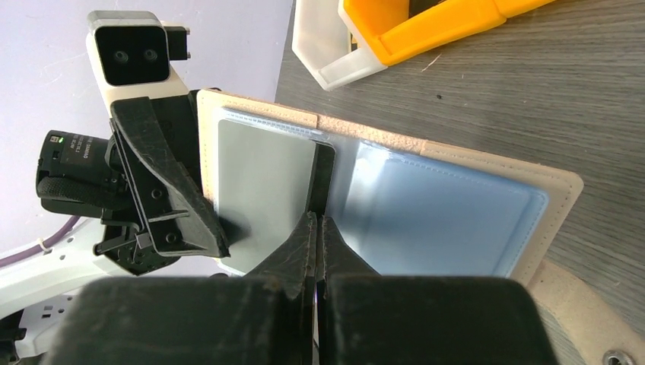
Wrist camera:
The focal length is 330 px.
How far ahead of your fingertips is the yellow bin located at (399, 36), counting only the way the gripper faces?
[A] 0.278 m [B] 0.188 m
Answer:
[B] 0.188 m
Could you say whether the beige card holder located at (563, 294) or the light grey plastic card located at (433, 217) is closer to the end effector tips?
[A] the light grey plastic card [B] the beige card holder
Answer:
[A] the light grey plastic card
Please report the left/right offset of the yellow bin from the gripper.
[A] 0.066 m left [B] 0.066 m right
Answer:
[B] 0.066 m right
